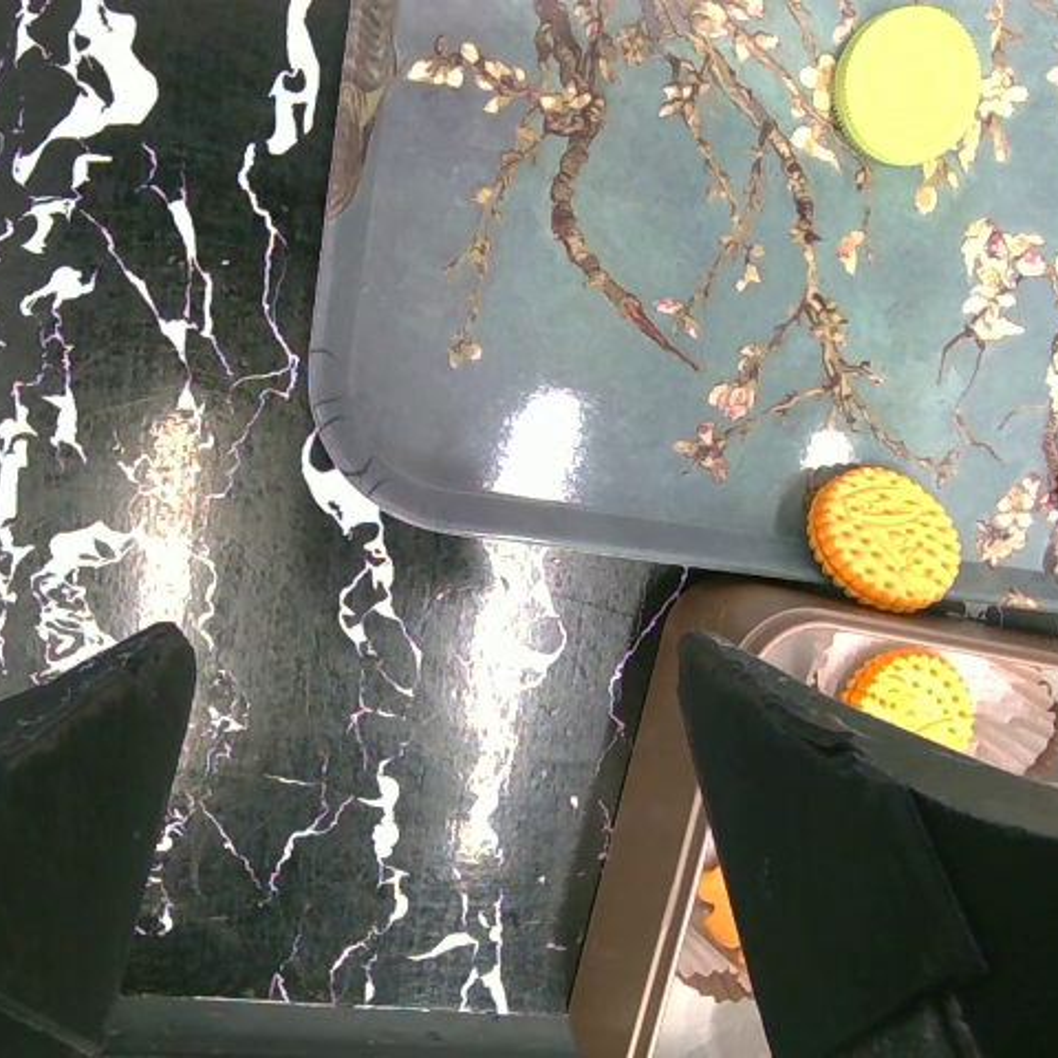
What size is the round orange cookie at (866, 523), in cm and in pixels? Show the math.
Real size ≈ 4.6 cm
Endpoints: (827, 483), (939, 596)
Size in the image = √((939 − 827)² + (596 − 483)²) = 159 px
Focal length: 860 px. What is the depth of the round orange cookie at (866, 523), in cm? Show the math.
Depth = focal length × real size / size in the image = 860 × 4.6 / 159 = 24.9 cm
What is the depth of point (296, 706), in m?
0.276
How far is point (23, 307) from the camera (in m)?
0.250
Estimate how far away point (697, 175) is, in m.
0.259
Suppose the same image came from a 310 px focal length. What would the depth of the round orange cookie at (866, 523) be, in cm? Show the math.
Depth = focal length × real size / size in the image = 310 × 4.6 / 159 = 9.0 cm
